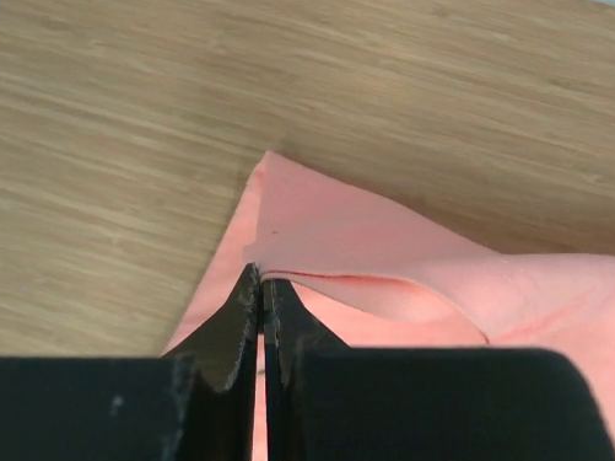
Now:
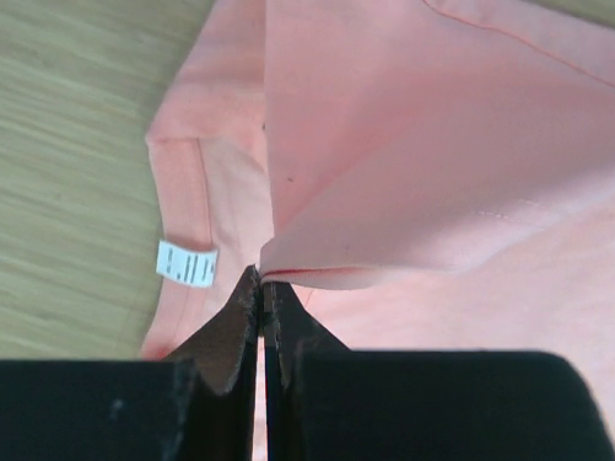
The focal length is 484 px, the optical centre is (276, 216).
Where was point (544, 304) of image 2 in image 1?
out of view
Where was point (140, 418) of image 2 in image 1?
on the gripper
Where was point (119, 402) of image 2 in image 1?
on the gripper
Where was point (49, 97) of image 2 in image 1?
hidden
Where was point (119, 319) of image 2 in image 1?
out of view
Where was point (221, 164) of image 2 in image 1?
hidden
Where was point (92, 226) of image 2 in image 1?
out of view
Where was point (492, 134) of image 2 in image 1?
hidden
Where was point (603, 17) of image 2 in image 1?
hidden
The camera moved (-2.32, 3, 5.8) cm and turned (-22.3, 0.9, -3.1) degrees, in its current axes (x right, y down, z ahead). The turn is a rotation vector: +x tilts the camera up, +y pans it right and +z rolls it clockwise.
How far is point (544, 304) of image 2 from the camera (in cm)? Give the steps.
Match in image 1: out of view, so can't triangulate
Estimated depth ≈ 29.4 cm
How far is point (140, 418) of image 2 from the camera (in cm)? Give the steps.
Match in image 1: it moves with the camera, so can't triangulate
Estimated depth ≈ 3.1 cm
